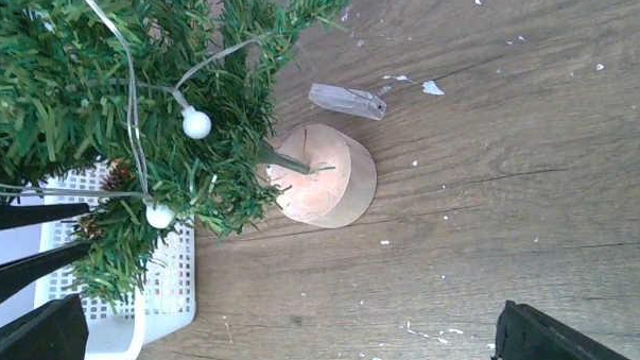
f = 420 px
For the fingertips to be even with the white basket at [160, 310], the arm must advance 0.284 metres.
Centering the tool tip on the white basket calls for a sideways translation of 0.161 metres left.
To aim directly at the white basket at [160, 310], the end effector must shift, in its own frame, down.
